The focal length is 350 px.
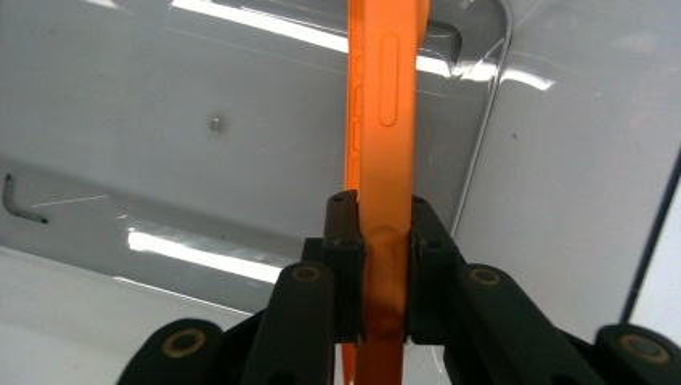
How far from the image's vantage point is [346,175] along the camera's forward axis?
0.488ft

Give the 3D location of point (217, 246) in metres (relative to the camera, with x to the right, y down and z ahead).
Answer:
(-0.056, 0.025, 0.161)

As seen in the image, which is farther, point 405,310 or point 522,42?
point 522,42

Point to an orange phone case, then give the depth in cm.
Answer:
(386, 97), 7.1 cm

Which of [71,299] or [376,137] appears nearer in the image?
[376,137]

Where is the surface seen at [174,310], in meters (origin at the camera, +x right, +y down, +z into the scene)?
(-0.080, 0.057, 0.167)

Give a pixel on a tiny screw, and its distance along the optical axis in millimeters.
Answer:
(216, 122), 155 millimeters

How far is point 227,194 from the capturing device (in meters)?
0.16

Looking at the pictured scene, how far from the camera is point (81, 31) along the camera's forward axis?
156 mm

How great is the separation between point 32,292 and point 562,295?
0.25 metres

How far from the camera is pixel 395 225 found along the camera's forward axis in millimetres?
76

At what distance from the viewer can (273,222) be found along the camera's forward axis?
157 millimetres

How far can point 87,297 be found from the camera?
6.69 inches

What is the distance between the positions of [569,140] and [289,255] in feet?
0.43

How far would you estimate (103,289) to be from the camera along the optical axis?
169 mm

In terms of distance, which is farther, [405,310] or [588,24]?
[588,24]

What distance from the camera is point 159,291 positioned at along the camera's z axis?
0.17 metres

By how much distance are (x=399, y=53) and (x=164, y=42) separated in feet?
0.42

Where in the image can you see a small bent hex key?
[10,209]

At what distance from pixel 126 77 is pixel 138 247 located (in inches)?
3.08
